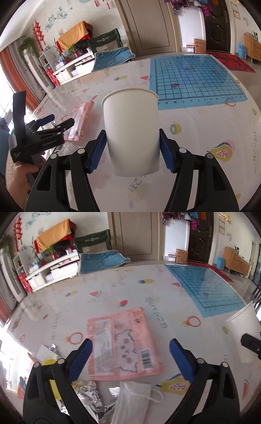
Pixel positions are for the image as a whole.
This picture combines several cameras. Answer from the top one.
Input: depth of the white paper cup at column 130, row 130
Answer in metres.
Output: Roughly 0.089 metres.
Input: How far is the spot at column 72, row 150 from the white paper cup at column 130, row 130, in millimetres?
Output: Estimated: 237 millimetres.
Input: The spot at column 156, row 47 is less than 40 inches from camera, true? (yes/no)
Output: No
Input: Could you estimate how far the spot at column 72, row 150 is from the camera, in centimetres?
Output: That's 22.4 centimetres.
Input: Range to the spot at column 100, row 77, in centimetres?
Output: The depth is 48.4 centimetres.
